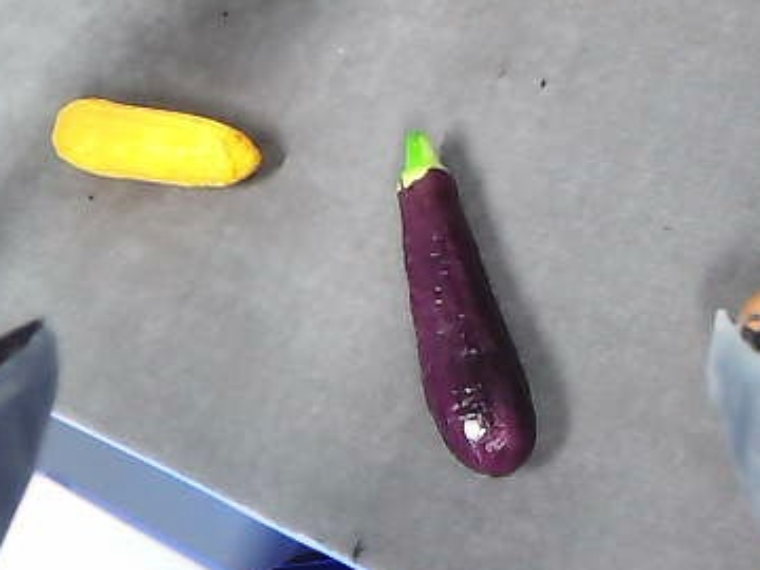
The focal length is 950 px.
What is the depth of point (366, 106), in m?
0.532
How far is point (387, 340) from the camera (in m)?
0.473
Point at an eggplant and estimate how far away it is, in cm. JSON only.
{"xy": [476, 385], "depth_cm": 40.8}
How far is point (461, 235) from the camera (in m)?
0.456
